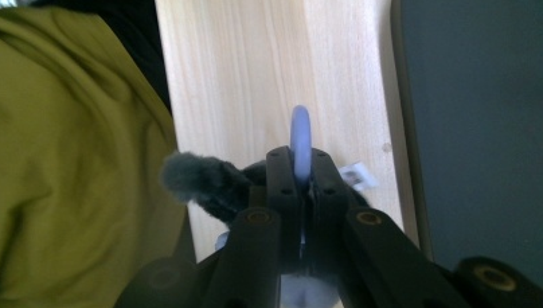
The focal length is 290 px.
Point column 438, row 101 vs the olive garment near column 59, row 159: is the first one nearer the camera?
Yes.

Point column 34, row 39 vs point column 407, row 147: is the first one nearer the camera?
No.

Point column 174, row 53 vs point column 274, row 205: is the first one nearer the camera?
No.

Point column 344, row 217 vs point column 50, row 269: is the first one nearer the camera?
Yes.

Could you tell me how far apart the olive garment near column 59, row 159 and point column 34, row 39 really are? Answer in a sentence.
The segment joining the olive garment near column 59, row 159 and point column 34, row 39 has a length of 11.8 cm.

